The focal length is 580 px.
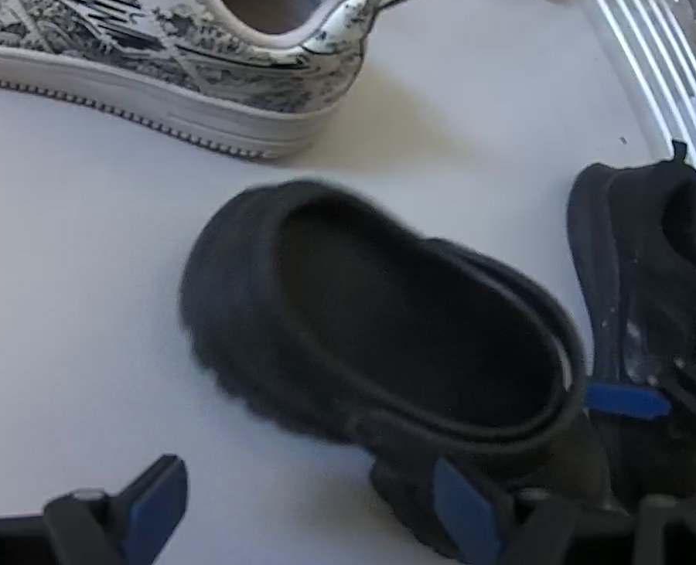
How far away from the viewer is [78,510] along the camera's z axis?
3.30 inches

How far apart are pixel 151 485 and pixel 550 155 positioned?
0.421 m

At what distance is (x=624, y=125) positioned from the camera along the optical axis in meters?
0.538

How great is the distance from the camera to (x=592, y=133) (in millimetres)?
493

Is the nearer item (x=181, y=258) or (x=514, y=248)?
(x=181, y=258)

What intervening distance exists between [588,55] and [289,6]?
40.8 centimetres

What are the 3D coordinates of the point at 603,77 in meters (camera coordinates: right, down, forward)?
(0.276, -0.224, 0.542)

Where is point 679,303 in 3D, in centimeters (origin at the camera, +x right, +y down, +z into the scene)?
(23.2, 1.0, 34.9)

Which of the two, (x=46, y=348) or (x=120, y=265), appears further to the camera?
(x=120, y=265)

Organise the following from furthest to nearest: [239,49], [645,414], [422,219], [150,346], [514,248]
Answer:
[514,248]
[422,219]
[645,414]
[150,346]
[239,49]

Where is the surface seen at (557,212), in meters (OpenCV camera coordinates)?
(0.166, -0.058, 0.429)

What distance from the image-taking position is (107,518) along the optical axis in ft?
0.302

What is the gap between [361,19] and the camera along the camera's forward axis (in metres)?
0.223

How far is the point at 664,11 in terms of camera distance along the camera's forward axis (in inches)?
27.03

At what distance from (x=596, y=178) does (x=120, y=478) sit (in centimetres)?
39.5

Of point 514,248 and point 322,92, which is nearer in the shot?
point 322,92

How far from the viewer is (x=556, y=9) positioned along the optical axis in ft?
1.731

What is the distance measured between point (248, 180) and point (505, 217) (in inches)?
7.58

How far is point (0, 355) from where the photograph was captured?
20.9cm

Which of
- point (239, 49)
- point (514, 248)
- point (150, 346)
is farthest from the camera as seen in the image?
point (514, 248)

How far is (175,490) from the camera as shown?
0.122 metres

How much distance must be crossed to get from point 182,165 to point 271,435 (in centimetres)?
14.2

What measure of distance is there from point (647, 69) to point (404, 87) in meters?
0.462
